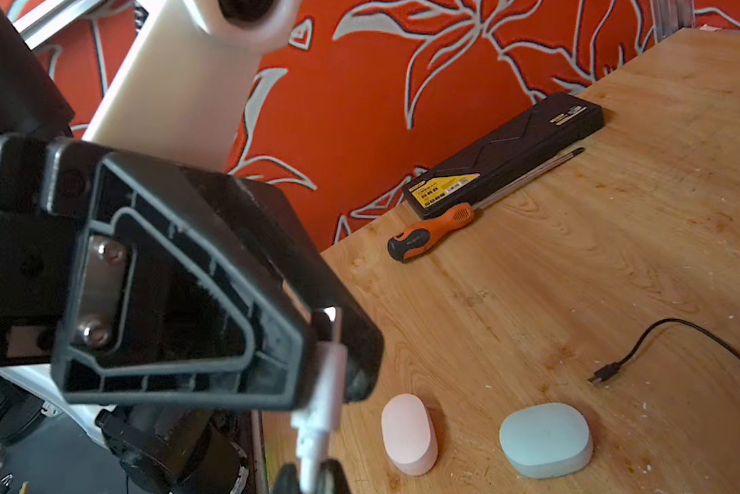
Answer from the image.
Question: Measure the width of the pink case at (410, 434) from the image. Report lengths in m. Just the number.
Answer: 0.042

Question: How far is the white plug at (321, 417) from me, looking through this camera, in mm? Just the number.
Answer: 93

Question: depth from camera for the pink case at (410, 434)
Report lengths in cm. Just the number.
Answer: 37.3

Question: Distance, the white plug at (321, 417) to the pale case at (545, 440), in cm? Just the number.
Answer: 29.8

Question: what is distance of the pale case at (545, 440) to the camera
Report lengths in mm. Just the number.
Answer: 321

